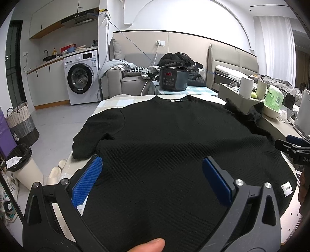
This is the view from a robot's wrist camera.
The depth of the dark electric cooker at (173, 80) is 107 cm.
The spot at pixel (51, 138) appears at a camera distance of 127 cm.
The depth at the spot at pixel (141, 66) is 242 cm.
Depth-wise, the spot at pixel (148, 39) exceeds the spot at pixel (84, 67) by 65 cm.
